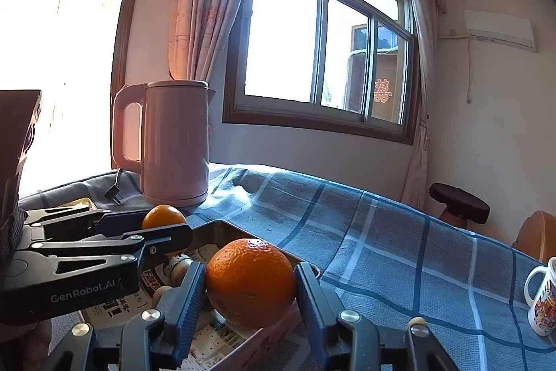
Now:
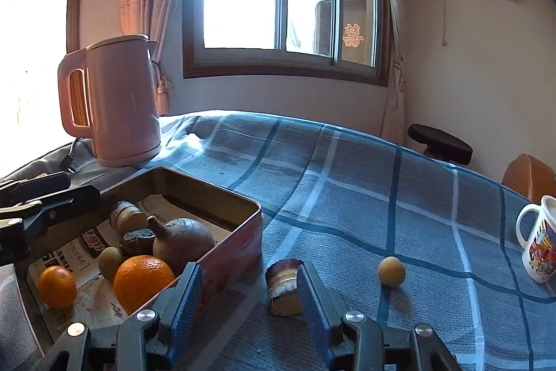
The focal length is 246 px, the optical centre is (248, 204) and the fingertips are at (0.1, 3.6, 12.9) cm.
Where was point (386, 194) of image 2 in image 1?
[414, 261]
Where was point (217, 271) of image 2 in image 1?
[283, 325]
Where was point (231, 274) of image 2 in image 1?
[289, 327]
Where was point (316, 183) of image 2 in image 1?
[355, 249]
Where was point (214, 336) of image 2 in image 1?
out of view
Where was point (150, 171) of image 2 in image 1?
[212, 223]
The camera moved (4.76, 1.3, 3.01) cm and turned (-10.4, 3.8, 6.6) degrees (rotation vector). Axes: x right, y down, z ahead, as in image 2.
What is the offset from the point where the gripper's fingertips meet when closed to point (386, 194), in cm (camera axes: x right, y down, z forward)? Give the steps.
Same point in image 1: (414, 261)
Lens distortion: too large to triangulate
Depth by eye: about 30.0 cm
Right of the camera: about 19.1 cm
Down from the camera: about -1.4 cm
From the fingertips = (right, down, depth) - fingertips = (19.1, -1.4, 30.0) - (0.1, 3.6, 12.9) = (19.0, -5.0, 17.1) cm
If I closed now, would that point be between the fingertips? no
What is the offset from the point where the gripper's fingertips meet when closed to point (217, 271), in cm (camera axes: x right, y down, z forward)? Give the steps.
Same point in image 1: (283, 325)
Lens distortion: too large to triangulate
Depth by eye: about 16.9 cm
Right of the camera = (x - centre x) * depth / focal length = (217 - 248) * 16.9 / 246 = -2.1 cm
Down from the camera = (y - centre y) * depth / focal length = (271 - 204) * 16.9 / 246 = 4.6 cm
From the fingertips = (right, down, depth) - fingertips = (-2.1, 4.6, 16.9) - (0.1, 3.6, 12.9) = (-2.2, 1.0, 4.0) cm
If I closed now, would that point be between the fingertips? no
